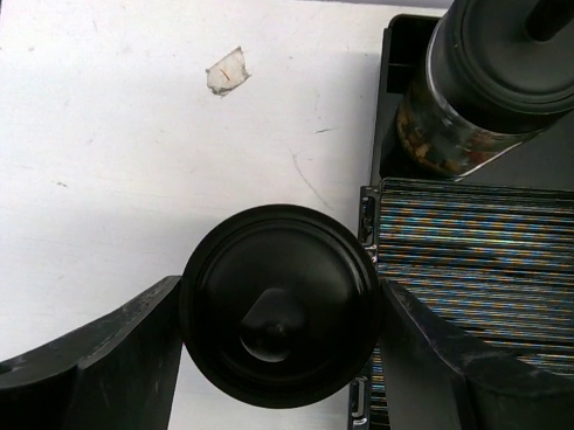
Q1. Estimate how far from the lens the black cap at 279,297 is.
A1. 116 mm.

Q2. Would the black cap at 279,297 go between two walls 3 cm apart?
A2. No.

